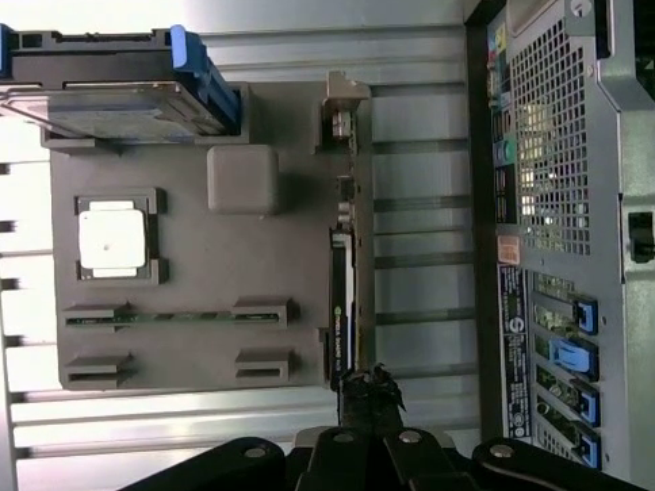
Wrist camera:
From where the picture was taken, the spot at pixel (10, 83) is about 21.4 cm away.
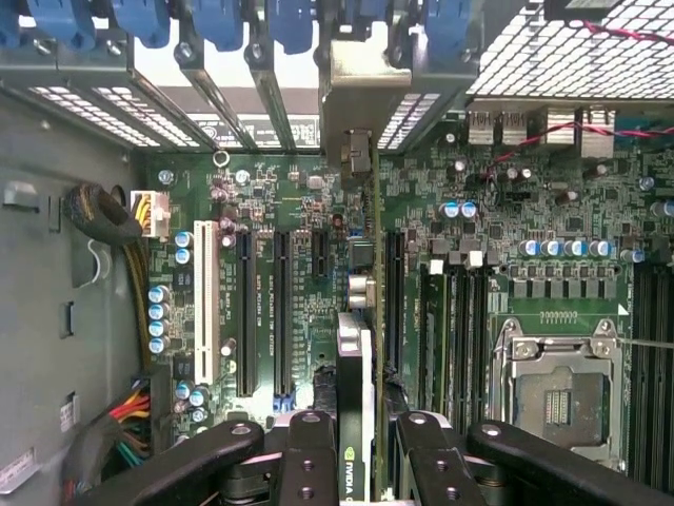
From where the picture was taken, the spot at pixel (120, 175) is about 21.1 cm away.
